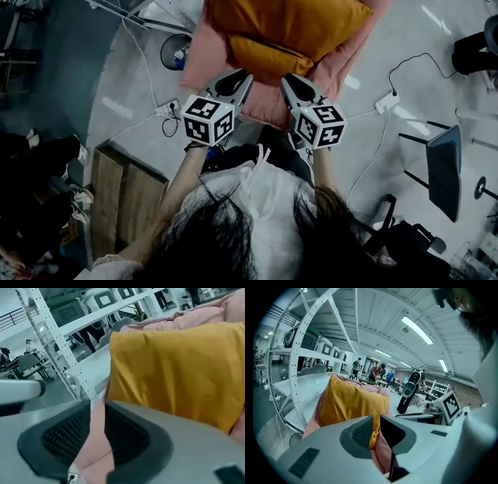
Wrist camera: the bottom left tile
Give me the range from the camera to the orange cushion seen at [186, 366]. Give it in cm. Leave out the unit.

29.2

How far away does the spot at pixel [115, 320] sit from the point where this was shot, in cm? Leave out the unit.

154.9

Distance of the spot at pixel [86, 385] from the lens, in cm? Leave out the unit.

67.0

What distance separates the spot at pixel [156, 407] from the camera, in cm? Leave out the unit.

38.8

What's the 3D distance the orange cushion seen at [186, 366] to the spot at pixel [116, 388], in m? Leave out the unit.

0.264

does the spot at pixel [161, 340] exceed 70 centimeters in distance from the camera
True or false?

False

